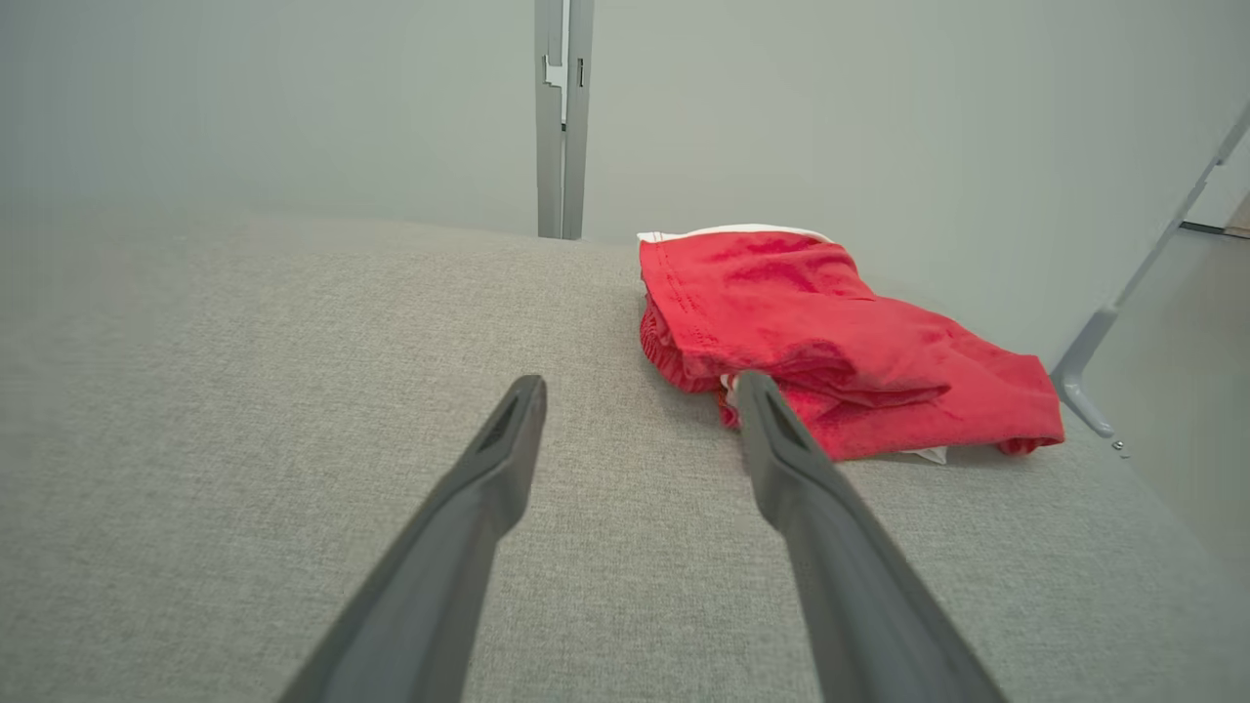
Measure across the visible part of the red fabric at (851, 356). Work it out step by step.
True size: about 23.6 cm
Opposite edges: (648, 291), (1061, 425)
Size in pixels = sqrt((1061 - 648)^2 + (425 - 291)^2) = 434 px
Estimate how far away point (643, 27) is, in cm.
64.3
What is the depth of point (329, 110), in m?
0.693
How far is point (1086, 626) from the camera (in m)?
0.197
